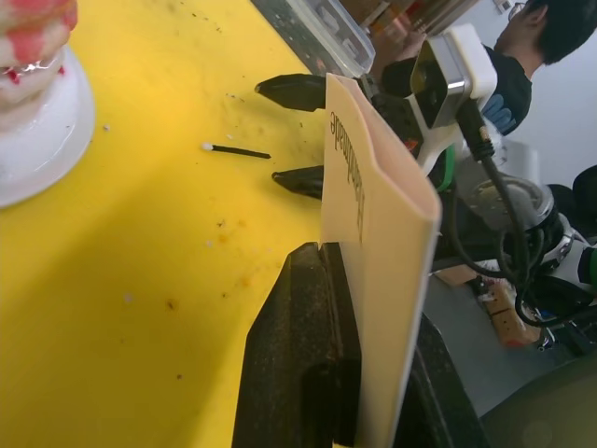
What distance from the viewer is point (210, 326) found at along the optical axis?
6.30 inches

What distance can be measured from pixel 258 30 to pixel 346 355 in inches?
14.78

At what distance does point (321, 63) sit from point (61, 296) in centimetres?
36.2

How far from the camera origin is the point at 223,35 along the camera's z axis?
0.30 m

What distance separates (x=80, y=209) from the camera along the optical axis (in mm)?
145

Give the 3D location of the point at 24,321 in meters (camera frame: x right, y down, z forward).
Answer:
(-0.087, 0.031, 0.115)

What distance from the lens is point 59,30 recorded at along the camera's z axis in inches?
4.47

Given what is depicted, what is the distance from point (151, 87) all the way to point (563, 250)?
0.34 metres

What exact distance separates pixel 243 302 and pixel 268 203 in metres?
0.07

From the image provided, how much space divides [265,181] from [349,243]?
0.591ft

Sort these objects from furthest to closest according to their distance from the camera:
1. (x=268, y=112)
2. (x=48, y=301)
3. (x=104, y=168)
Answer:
1. (x=268, y=112)
2. (x=104, y=168)
3. (x=48, y=301)

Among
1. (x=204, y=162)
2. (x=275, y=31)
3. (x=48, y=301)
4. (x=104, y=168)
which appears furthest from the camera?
(x=275, y=31)

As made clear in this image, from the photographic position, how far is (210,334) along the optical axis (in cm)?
15.8

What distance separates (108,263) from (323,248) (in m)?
0.10

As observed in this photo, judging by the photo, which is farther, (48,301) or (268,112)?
(268,112)

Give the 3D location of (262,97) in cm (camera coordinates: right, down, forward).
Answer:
(-2.9, -10.1, 29.4)

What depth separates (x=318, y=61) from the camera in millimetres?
406

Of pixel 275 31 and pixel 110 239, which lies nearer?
pixel 110 239

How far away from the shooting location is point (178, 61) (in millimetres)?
239

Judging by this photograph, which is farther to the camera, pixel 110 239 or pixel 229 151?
pixel 229 151

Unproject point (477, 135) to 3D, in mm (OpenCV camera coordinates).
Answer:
(96, -48, 197)

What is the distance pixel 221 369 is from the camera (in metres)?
0.15

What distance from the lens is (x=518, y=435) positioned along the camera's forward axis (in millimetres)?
223
